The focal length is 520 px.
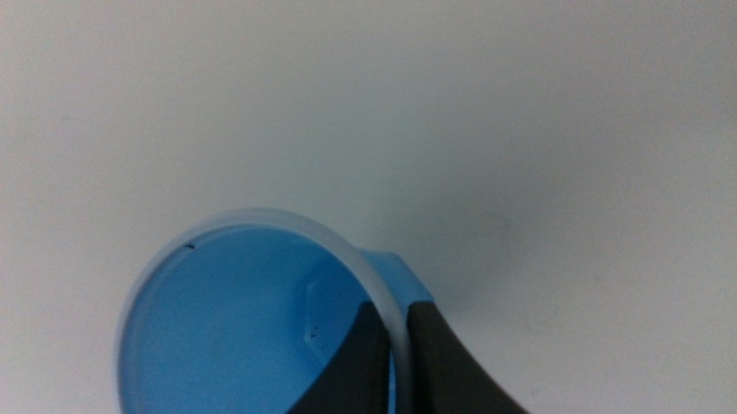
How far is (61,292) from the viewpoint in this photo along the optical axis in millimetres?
244

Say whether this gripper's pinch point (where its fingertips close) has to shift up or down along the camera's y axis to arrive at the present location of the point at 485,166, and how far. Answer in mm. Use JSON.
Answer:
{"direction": "up", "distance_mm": 49}

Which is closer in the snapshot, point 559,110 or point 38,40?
point 559,110

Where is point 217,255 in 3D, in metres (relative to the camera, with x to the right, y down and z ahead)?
(-0.047, 0.015, 0.172)

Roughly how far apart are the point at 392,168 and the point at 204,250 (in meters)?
0.08

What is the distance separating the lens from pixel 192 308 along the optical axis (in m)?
0.16

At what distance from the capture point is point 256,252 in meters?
0.18

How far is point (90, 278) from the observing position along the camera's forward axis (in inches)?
9.49

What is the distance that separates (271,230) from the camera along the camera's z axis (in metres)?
0.19

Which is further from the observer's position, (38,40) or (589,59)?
(38,40)

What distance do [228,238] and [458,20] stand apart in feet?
0.40

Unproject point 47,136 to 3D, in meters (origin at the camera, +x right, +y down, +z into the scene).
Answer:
(-0.152, -0.036, 0.253)

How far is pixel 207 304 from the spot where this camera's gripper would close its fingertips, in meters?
0.07

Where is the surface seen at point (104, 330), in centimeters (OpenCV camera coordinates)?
(-11.6, 5.5, 23.7)

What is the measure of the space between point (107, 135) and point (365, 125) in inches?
4.90

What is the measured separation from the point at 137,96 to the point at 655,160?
218 mm

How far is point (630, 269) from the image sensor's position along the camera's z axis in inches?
7.28

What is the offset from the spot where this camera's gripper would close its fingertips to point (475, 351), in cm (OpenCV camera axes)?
(3.6, 2.1, 7.7)

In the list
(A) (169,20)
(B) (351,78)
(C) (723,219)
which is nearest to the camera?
(C) (723,219)

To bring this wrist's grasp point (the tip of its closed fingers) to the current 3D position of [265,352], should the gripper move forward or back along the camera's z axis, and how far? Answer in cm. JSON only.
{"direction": "forward", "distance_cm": 5.9}

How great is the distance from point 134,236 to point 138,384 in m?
0.10

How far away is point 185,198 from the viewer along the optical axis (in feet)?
0.76

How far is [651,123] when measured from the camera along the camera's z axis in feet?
0.61

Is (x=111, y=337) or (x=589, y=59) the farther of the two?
(x=111, y=337)

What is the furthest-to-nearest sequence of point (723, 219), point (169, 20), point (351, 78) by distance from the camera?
point (169, 20), point (351, 78), point (723, 219)

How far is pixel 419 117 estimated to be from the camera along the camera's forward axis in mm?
209

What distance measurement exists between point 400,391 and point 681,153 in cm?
14.2
